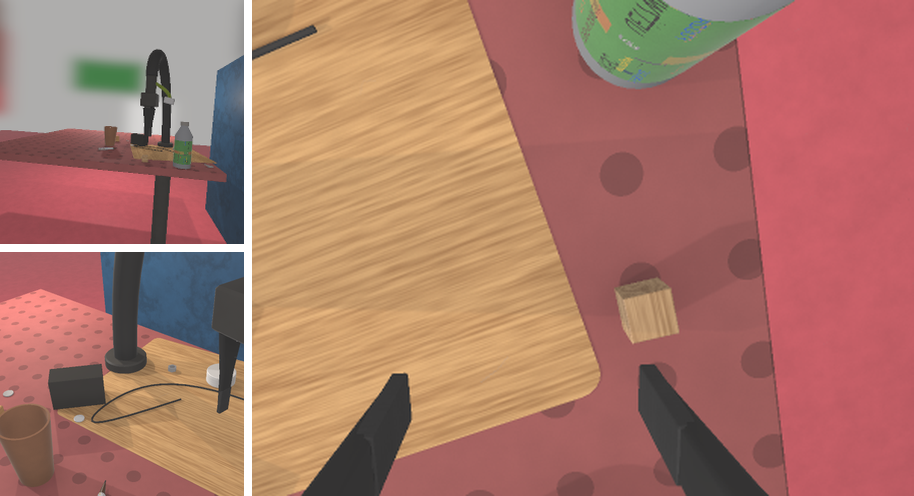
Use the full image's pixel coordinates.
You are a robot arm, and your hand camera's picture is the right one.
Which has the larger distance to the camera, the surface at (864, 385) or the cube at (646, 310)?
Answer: The surface at (864, 385)
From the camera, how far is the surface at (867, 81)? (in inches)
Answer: 34.6 inches
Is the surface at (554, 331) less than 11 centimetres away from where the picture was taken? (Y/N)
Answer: N
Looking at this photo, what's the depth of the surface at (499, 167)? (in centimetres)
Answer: 21.8 centimetres
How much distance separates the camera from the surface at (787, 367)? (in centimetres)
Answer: 95.5 centimetres
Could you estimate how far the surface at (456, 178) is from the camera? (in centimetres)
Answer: 21.6 centimetres
